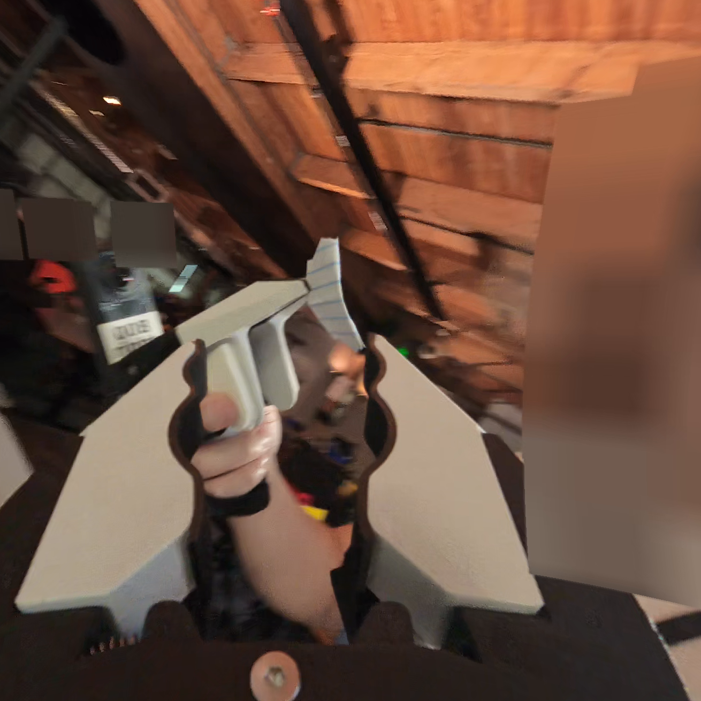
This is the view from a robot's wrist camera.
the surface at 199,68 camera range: 145.1 in
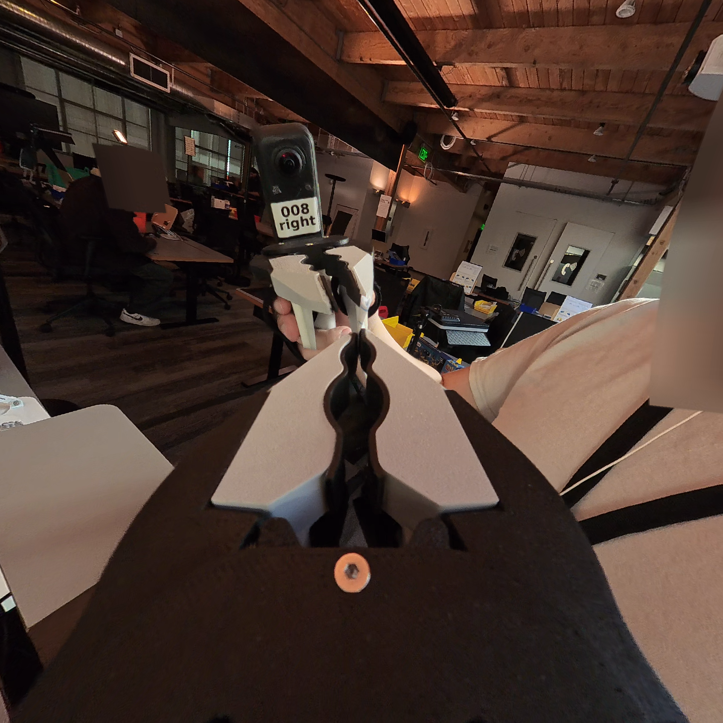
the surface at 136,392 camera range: 77.3 in
